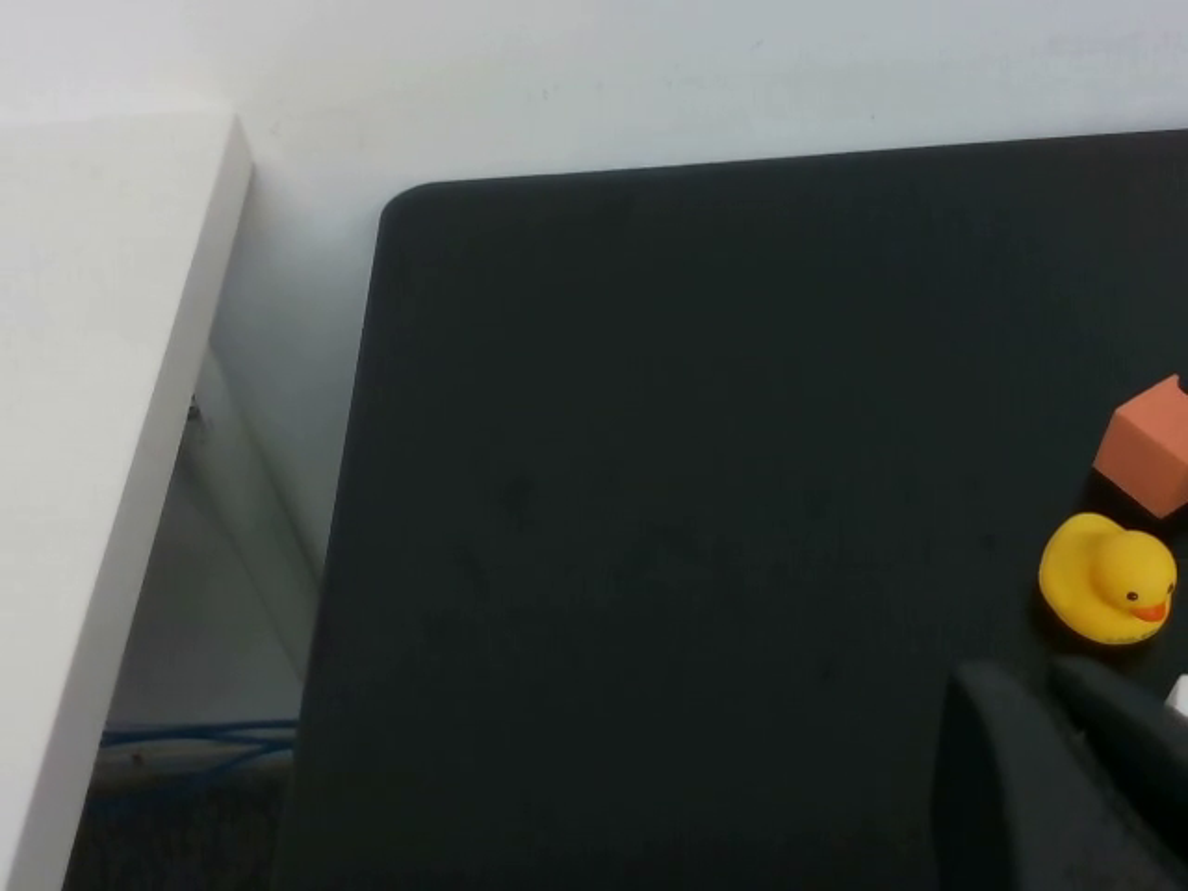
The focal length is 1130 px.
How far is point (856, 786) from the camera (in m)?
0.434
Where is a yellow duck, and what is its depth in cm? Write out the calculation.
Pixel: (1107, 576)
Opposite edges: (1085, 635), (1126, 532)
Size in the image = √((1126 - 1085)² + (635 - 532)²) = 111 px
Actual size ≈ 4.5 cm
Distance = focal length · actual size / size in the image = 1130 · 4.5 / 111 = 45.8 cm
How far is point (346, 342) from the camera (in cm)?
85.6
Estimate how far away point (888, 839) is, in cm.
41.8
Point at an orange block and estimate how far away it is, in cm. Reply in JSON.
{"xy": [1140, 459], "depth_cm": 50.8}
